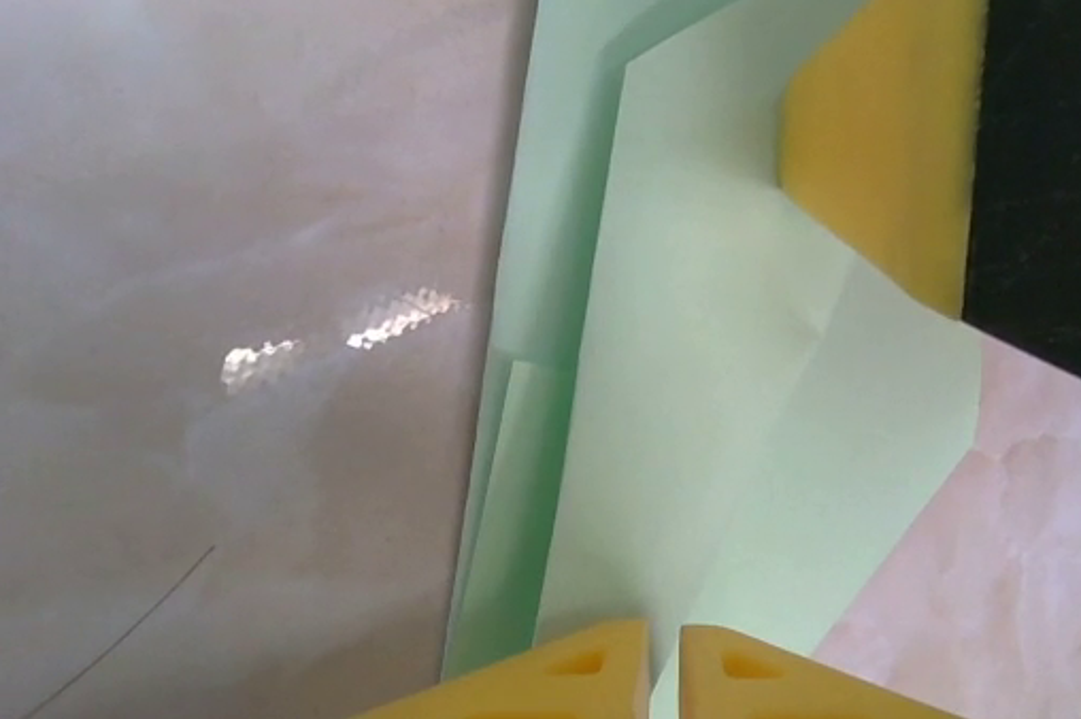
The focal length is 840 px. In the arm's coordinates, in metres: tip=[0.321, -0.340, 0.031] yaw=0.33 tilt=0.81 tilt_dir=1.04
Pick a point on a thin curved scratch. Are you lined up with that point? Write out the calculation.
Thin curved scratch: at (194, 566)
Going straight down, the gripper lands at: (610, 637)
Offset right in the image: about -0.044 m
Offset up in the image: about 0.012 m
Image right, in the arm's axes = (cos(yaw), sin(yaw)) = (cos(0.33), sin(0.33)) = (0.946, 0.324)
Image up, in the arm's axes = (-sin(yaw), cos(yaw)) = (-0.324, 0.946)
Move = offset right * image right + offset up * image up = -0.044 * (0.946, 0.324) + 0.012 * (-0.324, 0.946) = (-0.046, -0.003) m
Target = tip + move = (0.321, -0.340) + (-0.046, -0.003) = (0.275, -0.343) m
Distance to move = sqrt((-0.046)^2 + (-0.003)^2) = 0.046 m
Lined up (within 0.02 m)? 0.046 >= 0.02, so no
